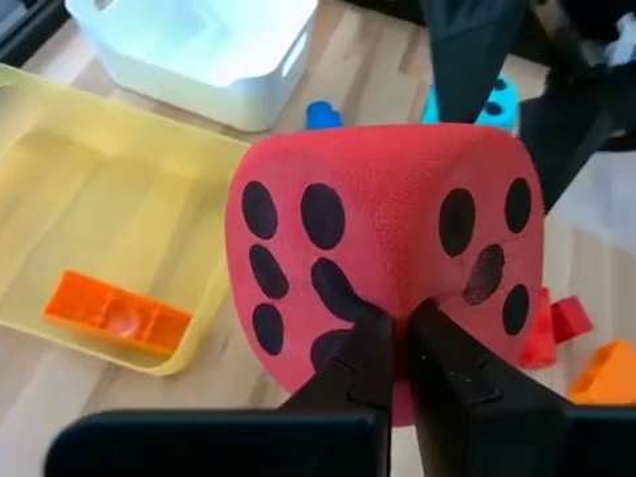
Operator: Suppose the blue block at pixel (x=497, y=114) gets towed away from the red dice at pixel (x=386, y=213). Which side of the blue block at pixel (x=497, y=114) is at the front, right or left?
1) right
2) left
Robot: 1
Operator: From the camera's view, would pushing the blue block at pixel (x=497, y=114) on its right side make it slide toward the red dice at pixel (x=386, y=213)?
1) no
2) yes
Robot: 2
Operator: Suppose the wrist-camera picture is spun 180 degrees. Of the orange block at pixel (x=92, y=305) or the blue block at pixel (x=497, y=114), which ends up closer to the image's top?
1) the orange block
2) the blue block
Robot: 1
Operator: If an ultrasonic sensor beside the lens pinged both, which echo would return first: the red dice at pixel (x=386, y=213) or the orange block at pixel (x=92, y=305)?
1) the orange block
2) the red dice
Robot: 2
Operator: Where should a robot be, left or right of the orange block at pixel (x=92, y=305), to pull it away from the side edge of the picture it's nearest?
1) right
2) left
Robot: 1
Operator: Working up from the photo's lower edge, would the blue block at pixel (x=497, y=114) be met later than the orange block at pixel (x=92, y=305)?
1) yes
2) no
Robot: 1
